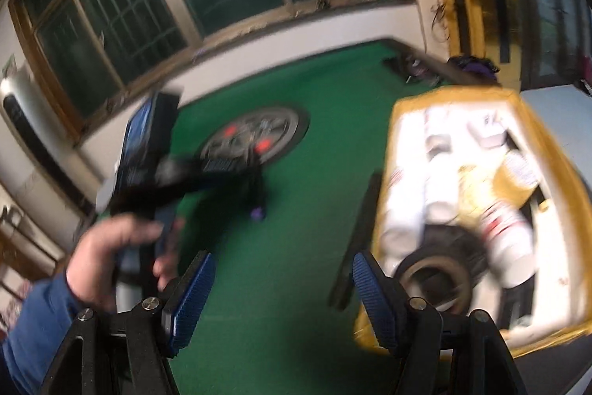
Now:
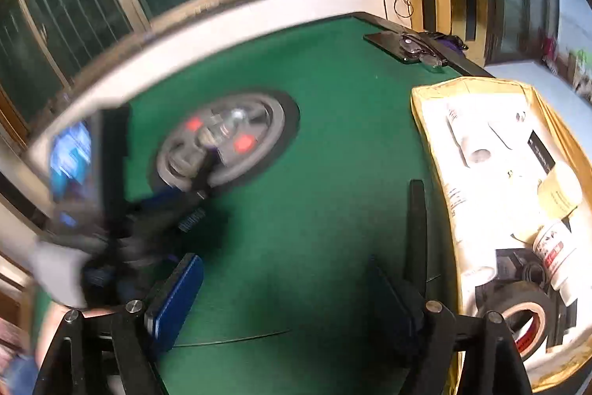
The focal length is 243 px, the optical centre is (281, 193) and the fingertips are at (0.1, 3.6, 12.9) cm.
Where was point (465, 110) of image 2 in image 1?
[441, 115]
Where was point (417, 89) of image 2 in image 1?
[400, 100]
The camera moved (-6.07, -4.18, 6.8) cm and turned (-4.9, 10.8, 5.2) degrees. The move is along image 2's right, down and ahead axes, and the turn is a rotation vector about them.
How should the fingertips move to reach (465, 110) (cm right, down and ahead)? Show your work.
Same point in image 1: (441, 115)
Lens distortion: too large to triangulate
Estimated depth ≈ 19.4 cm
Right of the camera ≈ 19.8 cm
Down from the camera ≈ -8.9 cm
From the fingertips = (right, down, depth) − fingertips = (19.8, -8.9, 19.4) − (0.1, 3.6, 12.9) = (19.7, -12.5, 6.5) cm
If I closed now, would that point be between the fingertips? no
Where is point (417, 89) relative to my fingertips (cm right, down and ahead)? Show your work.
Same point in image 1: (400, 100)
Lens distortion: too large to triangulate
Estimated depth ≈ 22.8 cm
Right of the camera ≈ 15.6 cm
Down from the camera ≈ -11.8 cm
From the fingertips = (right, down, depth) − fingertips = (15.6, -11.8, 22.8) − (0.1, 3.6, 12.9) = (15.5, -15.4, 9.9) cm
If I closed now, would that point be between the fingertips? no
